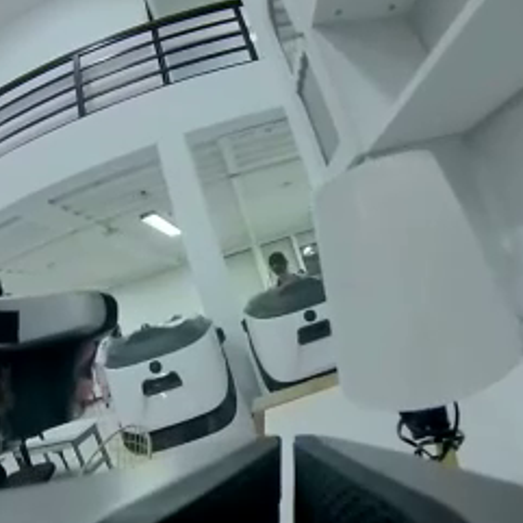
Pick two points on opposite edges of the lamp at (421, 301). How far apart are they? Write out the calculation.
Physical size ≈ 12.5 cm
Endpoints: (335, 344), (489, 269)
Size in the image = √((489 − 335)² + (344 − 269)²) = 171 px
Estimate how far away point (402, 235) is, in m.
0.21
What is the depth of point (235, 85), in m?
2.30
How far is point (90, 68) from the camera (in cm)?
247.0
